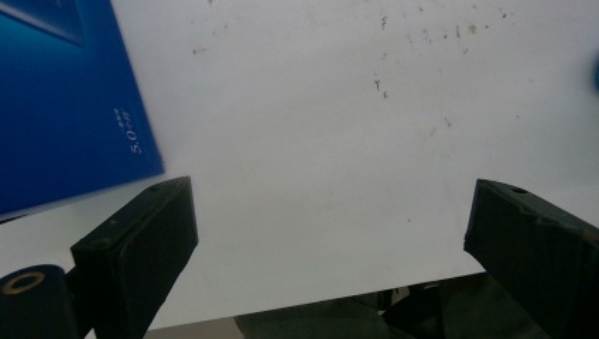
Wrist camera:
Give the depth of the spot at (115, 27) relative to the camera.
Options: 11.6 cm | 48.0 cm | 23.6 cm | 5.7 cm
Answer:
23.6 cm
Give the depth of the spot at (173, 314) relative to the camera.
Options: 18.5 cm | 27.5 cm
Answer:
27.5 cm
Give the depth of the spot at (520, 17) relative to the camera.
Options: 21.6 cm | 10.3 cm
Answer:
21.6 cm
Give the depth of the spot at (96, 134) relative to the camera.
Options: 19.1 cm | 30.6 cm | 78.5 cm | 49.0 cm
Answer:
19.1 cm
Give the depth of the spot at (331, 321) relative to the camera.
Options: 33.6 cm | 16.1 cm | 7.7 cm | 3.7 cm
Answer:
33.6 cm
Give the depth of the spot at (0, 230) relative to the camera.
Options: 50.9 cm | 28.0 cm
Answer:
28.0 cm
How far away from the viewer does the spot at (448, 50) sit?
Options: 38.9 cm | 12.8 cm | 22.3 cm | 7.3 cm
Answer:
22.3 cm
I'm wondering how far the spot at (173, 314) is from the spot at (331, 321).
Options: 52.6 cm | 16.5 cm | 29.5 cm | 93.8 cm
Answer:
16.5 cm
